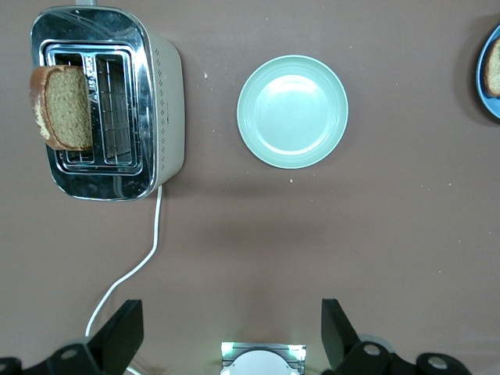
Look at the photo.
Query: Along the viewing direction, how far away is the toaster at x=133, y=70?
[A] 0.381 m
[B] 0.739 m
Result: A
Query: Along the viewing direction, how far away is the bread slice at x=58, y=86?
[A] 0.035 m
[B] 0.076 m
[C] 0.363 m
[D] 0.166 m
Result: C
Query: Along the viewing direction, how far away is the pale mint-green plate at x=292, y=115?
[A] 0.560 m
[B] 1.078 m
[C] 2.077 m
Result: A
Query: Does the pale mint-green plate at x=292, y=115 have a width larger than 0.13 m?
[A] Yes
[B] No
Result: A
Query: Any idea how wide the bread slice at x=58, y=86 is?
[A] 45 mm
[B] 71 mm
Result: B
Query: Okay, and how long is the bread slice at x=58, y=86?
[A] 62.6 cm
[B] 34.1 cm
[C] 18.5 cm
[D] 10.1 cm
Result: D
